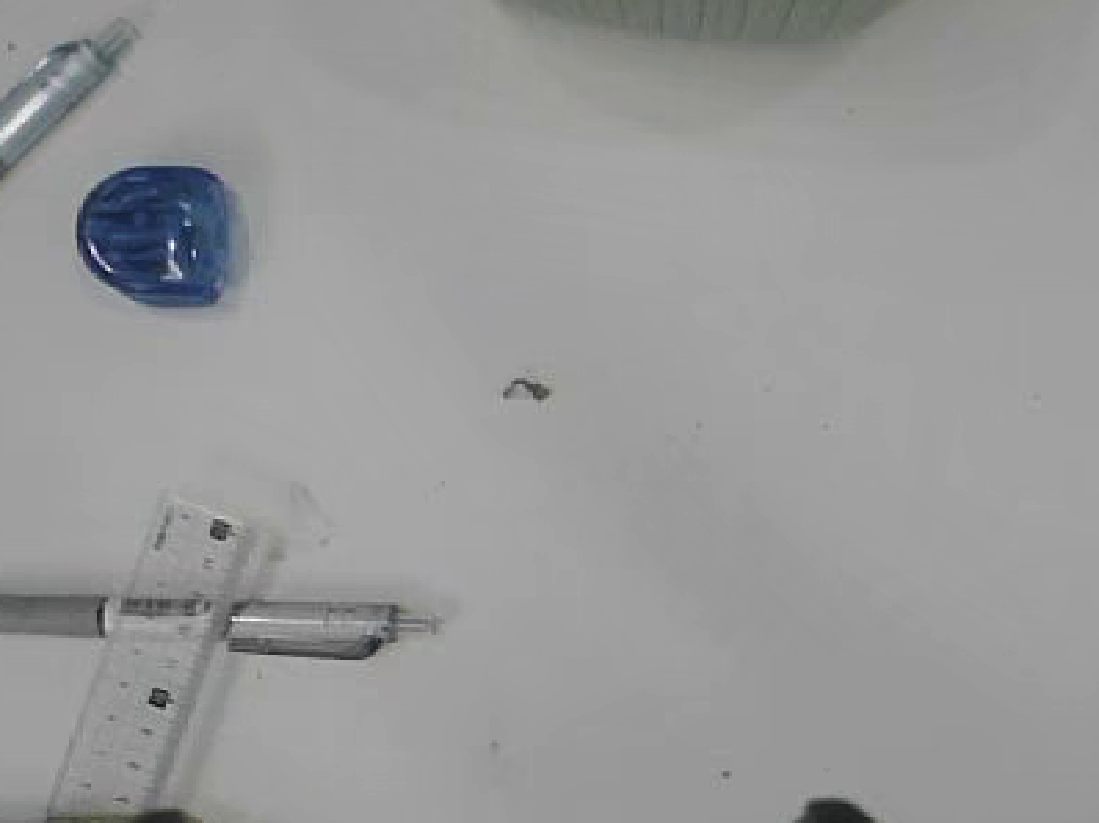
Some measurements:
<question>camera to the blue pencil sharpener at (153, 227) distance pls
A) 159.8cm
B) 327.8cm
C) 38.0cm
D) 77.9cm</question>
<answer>C) 38.0cm</answer>
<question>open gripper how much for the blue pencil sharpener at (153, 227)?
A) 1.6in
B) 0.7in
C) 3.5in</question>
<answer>A) 1.6in</answer>
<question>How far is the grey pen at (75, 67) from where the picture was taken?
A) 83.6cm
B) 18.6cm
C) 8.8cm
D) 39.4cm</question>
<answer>D) 39.4cm</answer>
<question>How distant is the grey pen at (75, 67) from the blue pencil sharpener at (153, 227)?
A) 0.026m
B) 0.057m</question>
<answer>B) 0.057m</answer>
